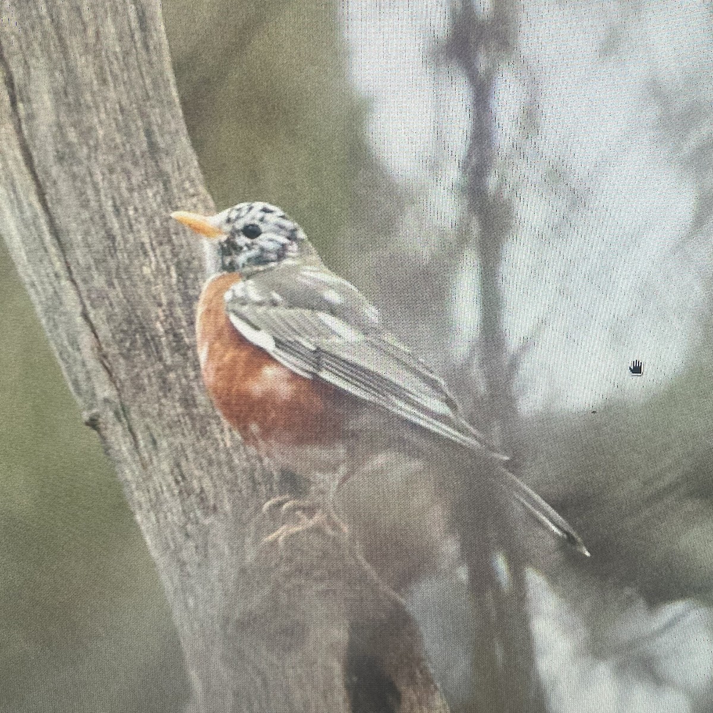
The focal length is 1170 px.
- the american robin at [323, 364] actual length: 23.0 centimeters
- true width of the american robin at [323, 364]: 8.0 centimeters
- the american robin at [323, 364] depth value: 50.2 centimeters
